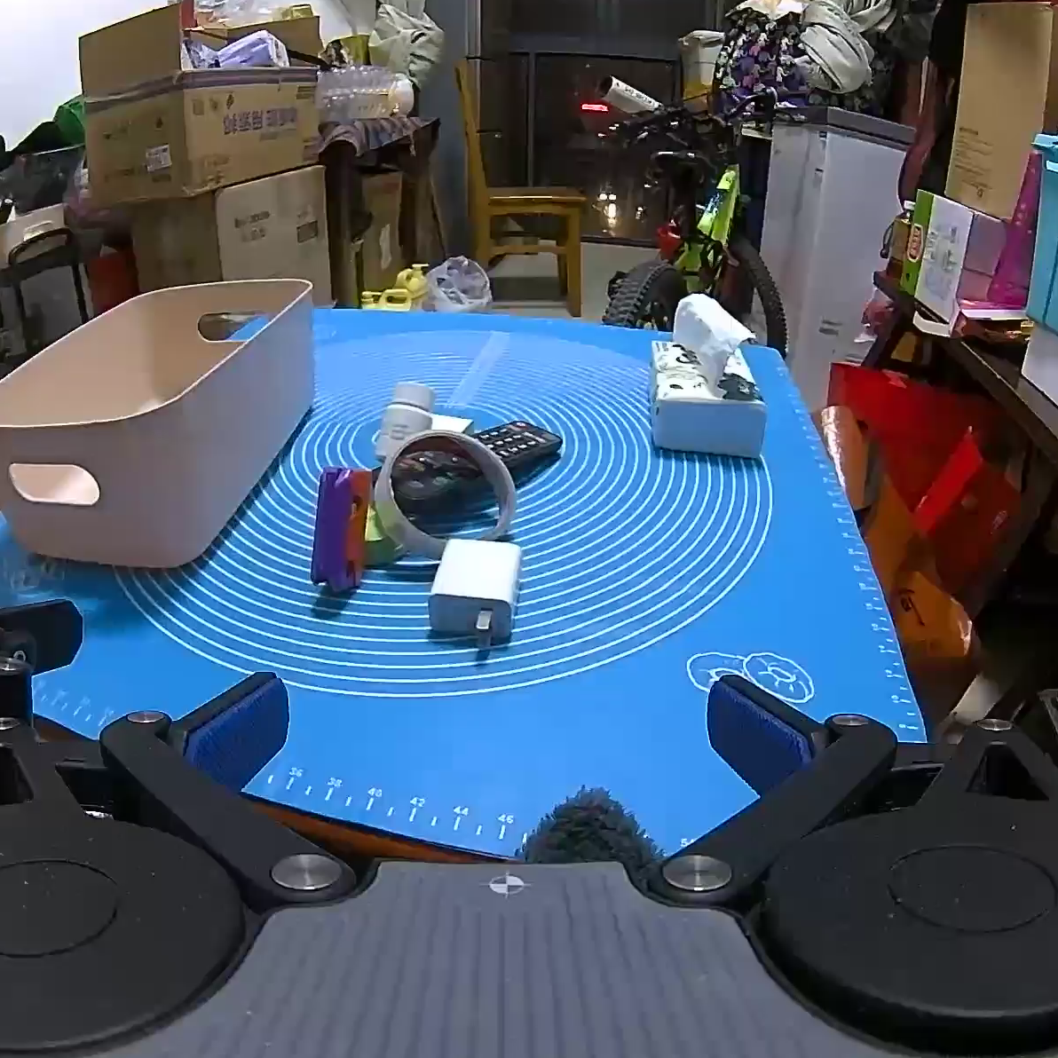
Prompt: On a centred gripper, which side is a bumper pad against the tissue box at (698,414) least needed, left or right?
Response: left

Prompt: Because of the tissue box at (698,414), which side of the frame is the risky lane, right or left?
Response: right

